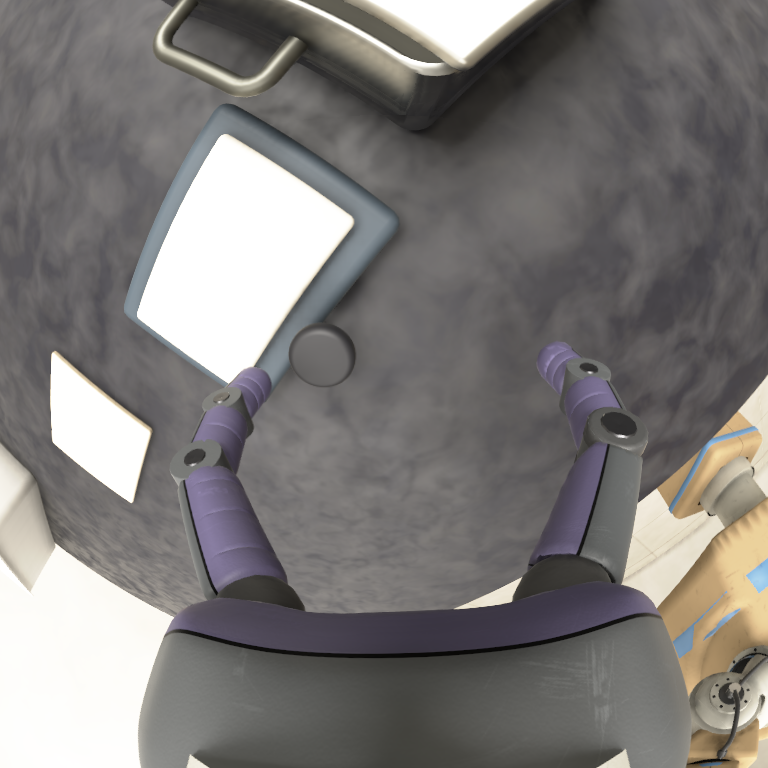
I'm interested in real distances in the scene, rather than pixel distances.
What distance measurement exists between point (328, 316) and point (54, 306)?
0.881 ft

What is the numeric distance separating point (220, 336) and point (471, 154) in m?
0.181

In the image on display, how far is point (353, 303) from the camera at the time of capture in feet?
0.686

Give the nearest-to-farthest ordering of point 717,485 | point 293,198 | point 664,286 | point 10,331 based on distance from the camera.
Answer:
1. point 293,198
2. point 664,286
3. point 10,331
4. point 717,485

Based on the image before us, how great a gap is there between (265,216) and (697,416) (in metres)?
0.418

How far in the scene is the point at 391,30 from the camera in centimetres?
11.6

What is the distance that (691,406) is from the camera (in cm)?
24.4

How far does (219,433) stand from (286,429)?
168 mm

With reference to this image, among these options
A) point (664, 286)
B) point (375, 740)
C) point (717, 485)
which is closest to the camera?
point (375, 740)

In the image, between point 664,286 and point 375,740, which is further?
point 664,286

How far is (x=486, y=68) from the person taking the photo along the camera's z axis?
11.3cm

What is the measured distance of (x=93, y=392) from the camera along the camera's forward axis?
0.794ft

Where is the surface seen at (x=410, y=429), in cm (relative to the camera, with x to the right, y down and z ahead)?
(2.0, 3.5, 26.0)

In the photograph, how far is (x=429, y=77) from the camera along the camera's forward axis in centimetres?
7.1

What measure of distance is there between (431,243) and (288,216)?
84 millimetres

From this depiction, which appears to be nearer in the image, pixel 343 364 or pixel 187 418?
pixel 343 364

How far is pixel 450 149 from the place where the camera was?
6.24 inches

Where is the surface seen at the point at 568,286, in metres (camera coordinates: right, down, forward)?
(0.122, -0.064, 0.197)

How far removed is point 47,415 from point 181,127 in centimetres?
37.1

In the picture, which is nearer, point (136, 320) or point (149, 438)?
point (136, 320)

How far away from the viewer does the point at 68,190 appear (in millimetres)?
154

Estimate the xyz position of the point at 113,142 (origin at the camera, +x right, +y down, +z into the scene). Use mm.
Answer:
(-189, -169, 142)

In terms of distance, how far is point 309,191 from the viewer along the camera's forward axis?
0.484 feet
